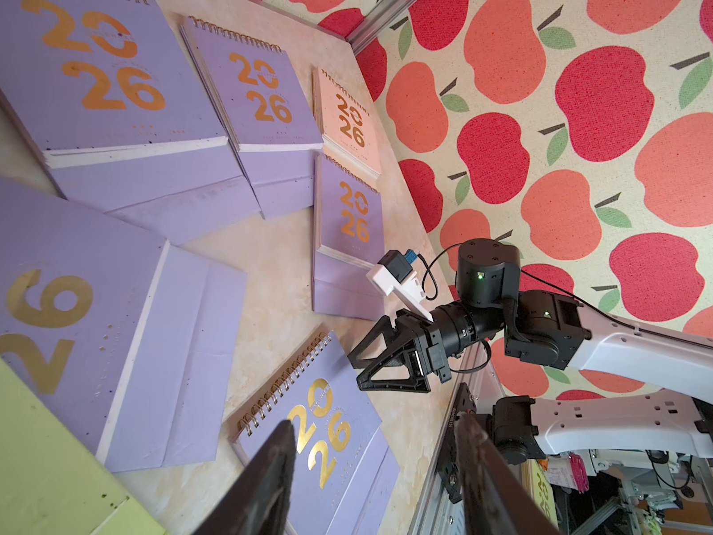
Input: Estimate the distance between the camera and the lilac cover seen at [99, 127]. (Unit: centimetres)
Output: roughly 22.5 centimetres
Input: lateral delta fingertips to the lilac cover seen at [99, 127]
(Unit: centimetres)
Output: left: 20.6 centimetres
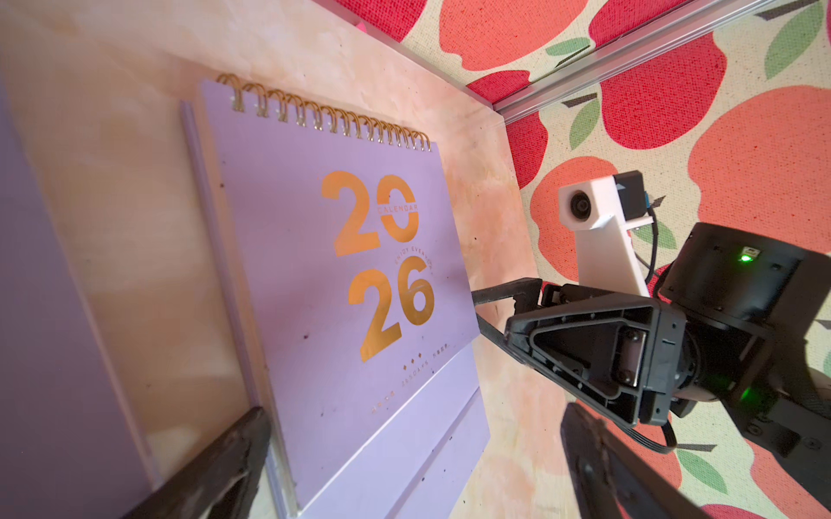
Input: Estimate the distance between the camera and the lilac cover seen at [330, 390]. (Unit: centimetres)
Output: roughly 10.8 centimetres
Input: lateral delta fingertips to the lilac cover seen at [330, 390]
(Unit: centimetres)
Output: left: 3.0 centimetres
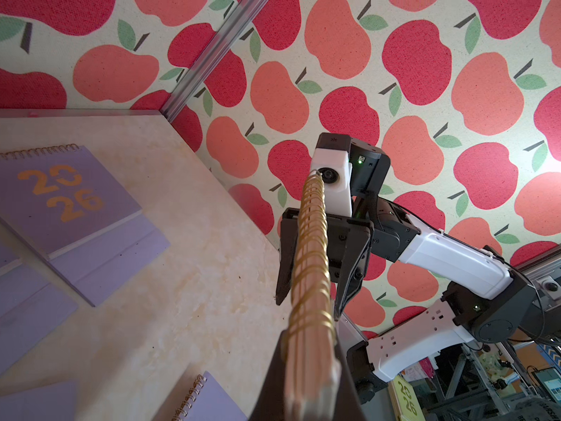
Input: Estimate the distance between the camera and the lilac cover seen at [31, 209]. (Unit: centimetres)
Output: roughly 29.4 centimetres
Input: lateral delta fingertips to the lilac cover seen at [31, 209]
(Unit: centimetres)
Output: left: 33.6 centimetres
